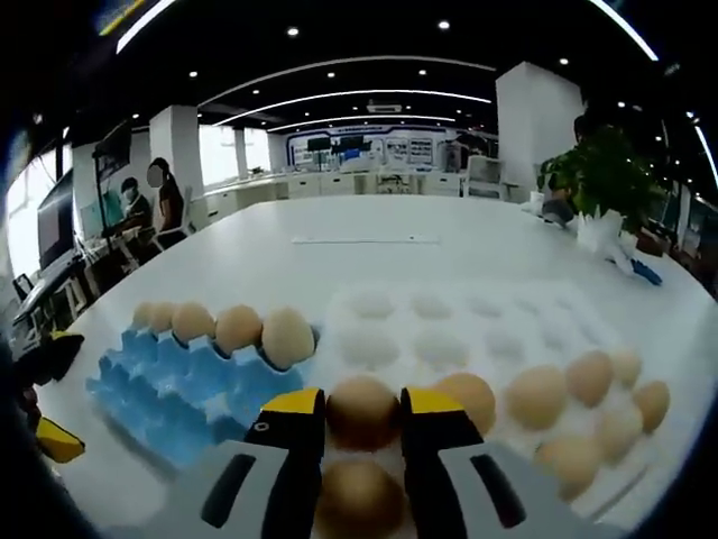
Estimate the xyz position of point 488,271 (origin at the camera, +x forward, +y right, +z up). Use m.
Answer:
(0.330, 0.195, 0.012)

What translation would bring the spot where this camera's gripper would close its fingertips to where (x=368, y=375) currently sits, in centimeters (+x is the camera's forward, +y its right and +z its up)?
(1.4, -0.8, -0.6)

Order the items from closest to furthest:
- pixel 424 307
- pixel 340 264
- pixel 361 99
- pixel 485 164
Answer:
pixel 424 307
pixel 340 264
pixel 485 164
pixel 361 99

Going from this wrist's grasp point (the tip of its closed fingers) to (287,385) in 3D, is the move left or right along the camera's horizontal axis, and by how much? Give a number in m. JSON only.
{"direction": "left", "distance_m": 0.060}

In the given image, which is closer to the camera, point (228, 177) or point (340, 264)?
point (340, 264)

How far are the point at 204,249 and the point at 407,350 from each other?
54.9 cm

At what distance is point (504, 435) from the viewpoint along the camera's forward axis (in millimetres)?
91

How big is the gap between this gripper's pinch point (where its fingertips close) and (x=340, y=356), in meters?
0.039

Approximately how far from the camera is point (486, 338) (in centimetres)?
16.4

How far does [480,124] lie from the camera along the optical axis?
4.888 metres

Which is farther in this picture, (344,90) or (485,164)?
(344,90)

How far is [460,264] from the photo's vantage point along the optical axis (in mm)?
355

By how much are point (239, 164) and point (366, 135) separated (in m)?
3.527

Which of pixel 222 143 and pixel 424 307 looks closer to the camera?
pixel 424 307

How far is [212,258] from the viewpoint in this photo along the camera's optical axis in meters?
0.430

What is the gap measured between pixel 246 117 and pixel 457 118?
5.649 m

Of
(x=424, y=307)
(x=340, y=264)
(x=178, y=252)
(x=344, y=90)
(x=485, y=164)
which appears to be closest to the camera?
(x=424, y=307)

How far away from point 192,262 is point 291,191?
245.8 cm

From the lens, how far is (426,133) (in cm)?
548.8

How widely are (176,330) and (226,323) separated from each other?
5.8 cm

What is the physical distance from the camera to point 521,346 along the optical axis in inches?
5.95

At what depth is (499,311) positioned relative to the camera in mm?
192

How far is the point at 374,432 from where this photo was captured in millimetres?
97

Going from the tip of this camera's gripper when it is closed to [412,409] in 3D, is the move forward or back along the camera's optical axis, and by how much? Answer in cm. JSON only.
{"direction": "back", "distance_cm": 4.3}

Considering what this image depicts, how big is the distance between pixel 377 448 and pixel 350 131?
697.5 centimetres

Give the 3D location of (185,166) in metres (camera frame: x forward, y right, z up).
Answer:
(3.015, -3.175, 2.013)

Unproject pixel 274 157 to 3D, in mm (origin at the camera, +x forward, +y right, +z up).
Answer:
(5575, -2420, 3319)
